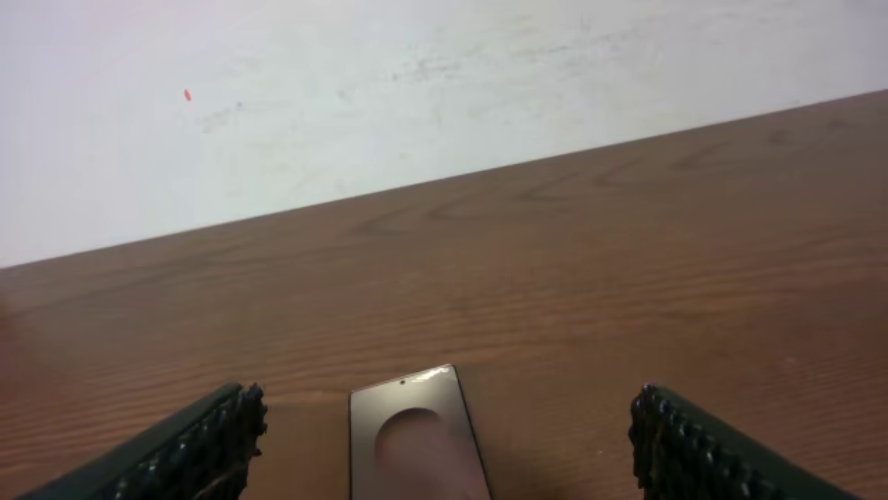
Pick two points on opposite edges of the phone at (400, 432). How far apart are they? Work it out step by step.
Real size: about 8.0 cm
Opposite edges: (350, 432), (473, 432)
Size in the image = 473 - 350 = 123 px
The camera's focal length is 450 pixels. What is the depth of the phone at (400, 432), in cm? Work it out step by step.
Distance = focal length * real size / size in the image = 450 * 8.0 / 123 = 29.3 cm
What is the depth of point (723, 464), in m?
0.070
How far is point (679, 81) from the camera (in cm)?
61.9
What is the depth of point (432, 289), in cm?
40.8
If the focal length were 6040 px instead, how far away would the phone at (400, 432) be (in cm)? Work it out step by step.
Distance = focal length * real size / size in the image = 6040 * 8.0 / 123 = 392.8 cm
